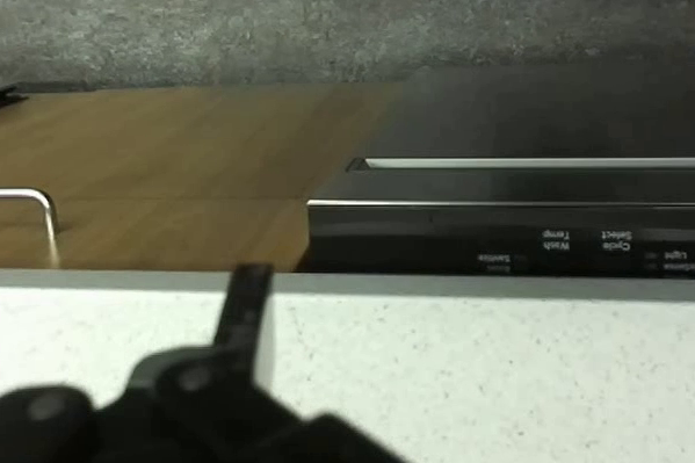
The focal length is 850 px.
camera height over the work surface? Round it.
38 centimetres
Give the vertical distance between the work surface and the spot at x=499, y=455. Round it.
0 centimetres
